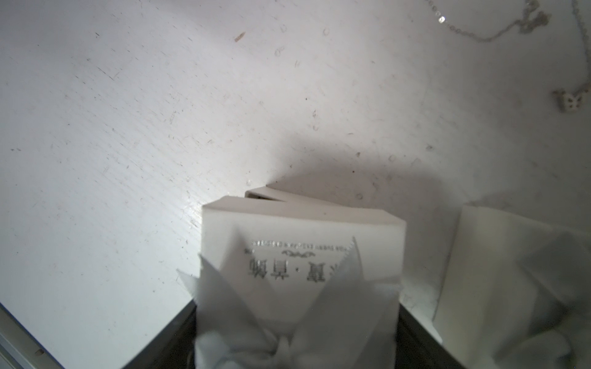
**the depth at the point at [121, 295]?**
~6.3 inches

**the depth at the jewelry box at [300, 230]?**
~2.9 inches

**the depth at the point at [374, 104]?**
~5.0 inches

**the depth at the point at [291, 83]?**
~5.2 inches

